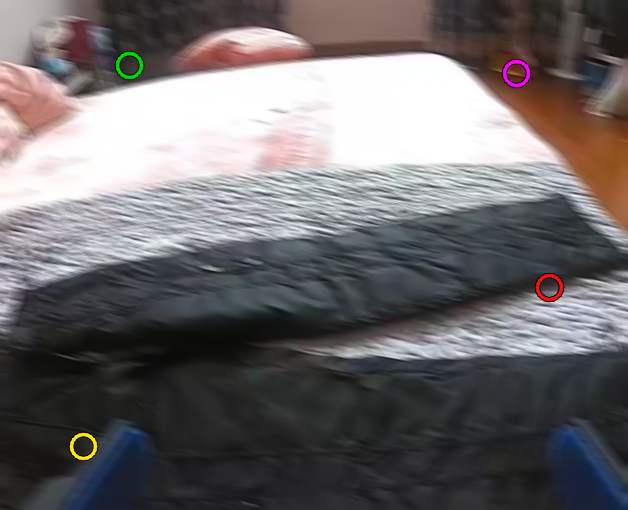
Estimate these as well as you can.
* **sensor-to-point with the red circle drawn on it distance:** 67 cm.
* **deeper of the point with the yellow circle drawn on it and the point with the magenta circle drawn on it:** The point with the magenta circle drawn on it.
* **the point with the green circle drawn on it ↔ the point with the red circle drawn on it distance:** 332 cm.
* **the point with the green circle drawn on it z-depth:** 317 cm.
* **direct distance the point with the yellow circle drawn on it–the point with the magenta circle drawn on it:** 352 cm.
